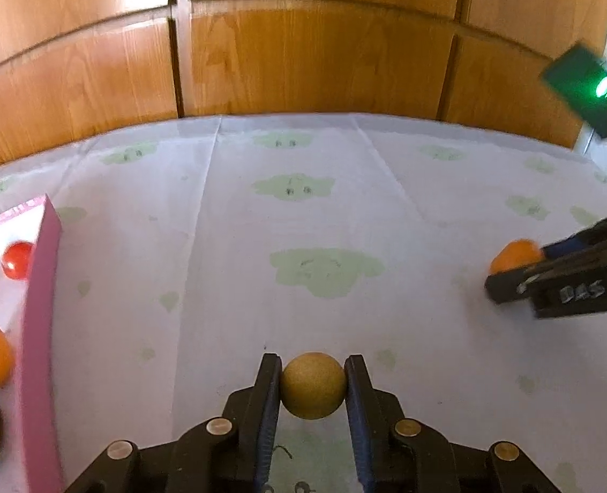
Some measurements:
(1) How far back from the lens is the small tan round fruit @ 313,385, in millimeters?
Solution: 100 mm from the camera.
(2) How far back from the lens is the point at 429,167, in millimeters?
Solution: 314 mm from the camera.
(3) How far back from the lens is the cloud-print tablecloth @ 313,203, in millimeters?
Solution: 250 mm from the camera.
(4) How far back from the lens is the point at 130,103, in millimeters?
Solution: 374 mm from the camera.
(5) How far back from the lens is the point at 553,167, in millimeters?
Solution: 383 mm from the camera.
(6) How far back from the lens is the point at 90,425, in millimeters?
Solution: 109 mm from the camera.
